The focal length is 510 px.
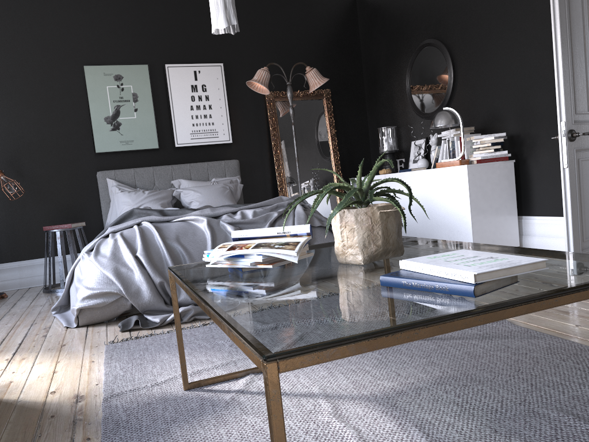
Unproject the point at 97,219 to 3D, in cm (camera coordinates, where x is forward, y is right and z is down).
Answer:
(636, -246, -15)

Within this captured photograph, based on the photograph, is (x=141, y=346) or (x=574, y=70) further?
(x=574, y=70)

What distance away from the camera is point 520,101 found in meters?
4.87

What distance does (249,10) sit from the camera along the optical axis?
272 inches

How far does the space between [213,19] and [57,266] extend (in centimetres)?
423

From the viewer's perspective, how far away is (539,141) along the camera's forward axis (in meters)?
4.72

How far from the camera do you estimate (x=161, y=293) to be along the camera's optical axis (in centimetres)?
374

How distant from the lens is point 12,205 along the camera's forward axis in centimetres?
603

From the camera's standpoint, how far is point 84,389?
8.00 feet

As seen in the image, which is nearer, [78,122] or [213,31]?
[213,31]

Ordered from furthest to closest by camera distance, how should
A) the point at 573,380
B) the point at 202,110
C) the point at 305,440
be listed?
the point at 202,110 → the point at 573,380 → the point at 305,440

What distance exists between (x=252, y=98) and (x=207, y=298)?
589cm

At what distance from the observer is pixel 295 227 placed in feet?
6.40

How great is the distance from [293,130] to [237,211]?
2273 millimetres

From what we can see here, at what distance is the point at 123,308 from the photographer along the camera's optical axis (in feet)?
12.3

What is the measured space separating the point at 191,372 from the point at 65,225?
3.75m

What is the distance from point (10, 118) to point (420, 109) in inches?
193

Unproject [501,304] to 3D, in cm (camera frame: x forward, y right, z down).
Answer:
(107, 43, 15)

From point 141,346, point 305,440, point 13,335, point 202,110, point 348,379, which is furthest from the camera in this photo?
point 202,110

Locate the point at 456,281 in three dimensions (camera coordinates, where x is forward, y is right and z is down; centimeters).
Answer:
(119, 38, 12)

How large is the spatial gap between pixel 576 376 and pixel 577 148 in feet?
6.26

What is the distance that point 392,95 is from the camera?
6907mm

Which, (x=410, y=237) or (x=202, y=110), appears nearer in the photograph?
(x=410, y=237)
